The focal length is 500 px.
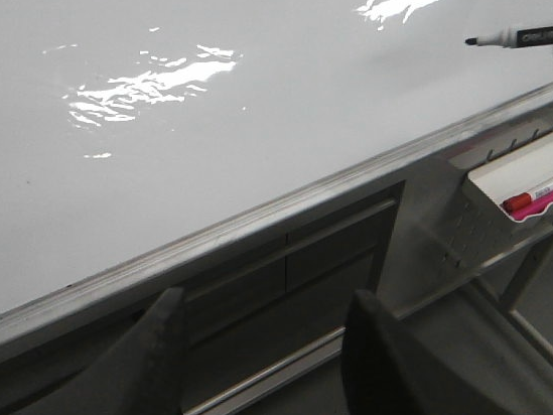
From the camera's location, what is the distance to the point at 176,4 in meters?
0.330

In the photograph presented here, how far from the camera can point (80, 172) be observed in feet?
1.071

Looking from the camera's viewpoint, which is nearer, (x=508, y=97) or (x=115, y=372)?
(x=115, y=372)

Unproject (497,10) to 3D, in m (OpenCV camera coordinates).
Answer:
(0.197, -0.176, 0.442)

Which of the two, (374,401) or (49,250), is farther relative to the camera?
(49,250)

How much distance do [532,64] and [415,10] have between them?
14.8 centimetres

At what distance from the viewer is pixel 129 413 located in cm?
7.0

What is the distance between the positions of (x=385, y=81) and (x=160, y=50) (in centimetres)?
18.8

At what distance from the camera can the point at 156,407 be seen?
0.291 ft

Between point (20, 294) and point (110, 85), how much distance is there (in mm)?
149

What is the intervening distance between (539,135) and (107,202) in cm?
55.3

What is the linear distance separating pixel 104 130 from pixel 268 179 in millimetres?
127

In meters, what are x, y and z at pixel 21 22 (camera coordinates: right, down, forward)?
(-0.153, -0.111, 0.294)

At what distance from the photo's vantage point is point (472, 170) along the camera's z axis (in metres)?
0.603

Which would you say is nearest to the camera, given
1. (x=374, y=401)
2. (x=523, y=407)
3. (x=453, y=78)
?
(x=374, y=401)

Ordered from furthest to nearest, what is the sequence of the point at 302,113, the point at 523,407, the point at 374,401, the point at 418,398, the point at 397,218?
the point at 523,407 > the point at 397,218 > the point at 302,113 > the point at 374,401 > the point at 418,398

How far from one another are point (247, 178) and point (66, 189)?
12.8 centimetres

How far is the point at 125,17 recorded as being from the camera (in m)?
0.317

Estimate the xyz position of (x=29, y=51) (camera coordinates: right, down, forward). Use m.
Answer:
(-0.151, -0.095, 0.300)

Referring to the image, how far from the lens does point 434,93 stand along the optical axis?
437mm

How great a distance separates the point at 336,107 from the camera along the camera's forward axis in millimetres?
400

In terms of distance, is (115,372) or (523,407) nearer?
(115,372)

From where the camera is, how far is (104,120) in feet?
1.067
